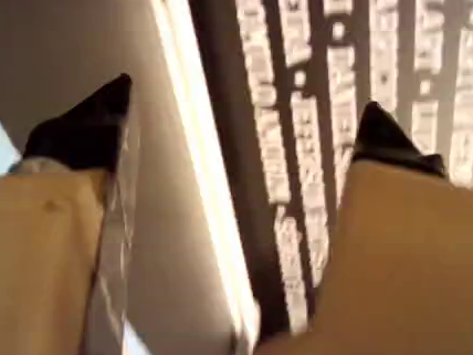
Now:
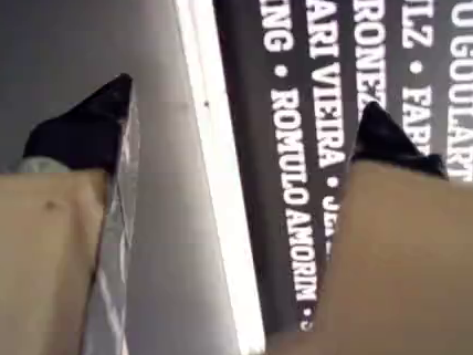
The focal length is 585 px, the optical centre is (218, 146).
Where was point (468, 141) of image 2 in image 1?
[436, 28]
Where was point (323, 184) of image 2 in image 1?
[290, 81]
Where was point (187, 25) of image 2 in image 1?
out of view
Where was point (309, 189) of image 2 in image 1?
[277, 87]
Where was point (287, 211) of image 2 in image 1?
[256, 111]
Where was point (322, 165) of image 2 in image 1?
[288, 61]
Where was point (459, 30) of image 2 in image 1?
out of view
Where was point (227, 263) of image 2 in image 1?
[196, 166]
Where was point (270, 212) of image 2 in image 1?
[238, 114]
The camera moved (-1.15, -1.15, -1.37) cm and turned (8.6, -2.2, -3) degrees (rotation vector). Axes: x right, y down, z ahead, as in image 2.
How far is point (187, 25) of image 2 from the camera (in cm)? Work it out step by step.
Match in image 1: out of view, so can't triangulate
Estimated depth ≈ 49.4 cm
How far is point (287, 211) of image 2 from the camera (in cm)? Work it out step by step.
Match in image 1: (256, 111)
Lens distortion: small
Without the rotation = (256, 111) rotated by (-8.6, 2.2, 3) degrees = (278, 202)
Parallax in x = 278 - 287 = -9 px, too small to triangulate
Estimated depth ≈ 67.6 cm
